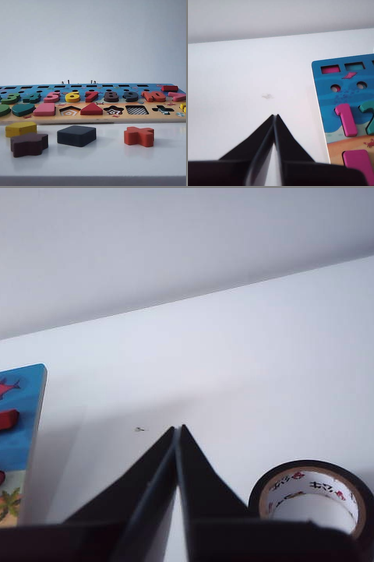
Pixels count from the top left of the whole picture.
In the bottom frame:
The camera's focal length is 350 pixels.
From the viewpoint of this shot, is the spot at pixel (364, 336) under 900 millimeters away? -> yes
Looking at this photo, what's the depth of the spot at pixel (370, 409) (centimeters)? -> approximately 26.6 centimeters
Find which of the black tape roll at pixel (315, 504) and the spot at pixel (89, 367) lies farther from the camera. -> the spot at pixel (89, 367)
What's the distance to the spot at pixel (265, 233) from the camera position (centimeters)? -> approximately 55.3 centimeters
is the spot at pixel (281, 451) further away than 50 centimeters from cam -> no
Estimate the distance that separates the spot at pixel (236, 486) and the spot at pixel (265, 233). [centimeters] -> approximately 44.4 centimeters
